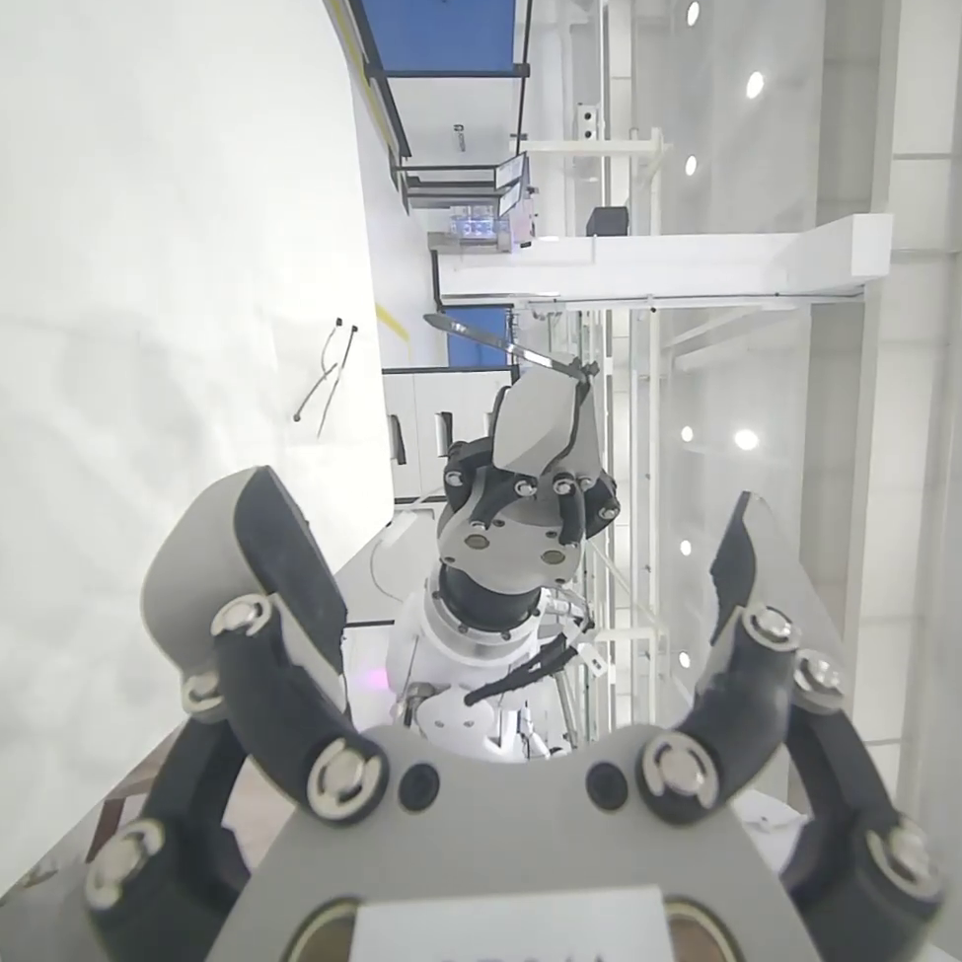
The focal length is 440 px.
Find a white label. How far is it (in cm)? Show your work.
Location: (584, 924)
Edges: (355, 924), (666, 924)
Apparent span = 666 − 355 = 311 px
Physical span ≈ 3.3 cm
Distance from the camera = focal length × physical span ÷ apparent span = 440 × 3.3 ÷ 311 = 4.7 cm
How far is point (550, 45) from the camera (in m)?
3.648
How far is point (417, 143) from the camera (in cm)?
266.7
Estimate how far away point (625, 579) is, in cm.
471.5
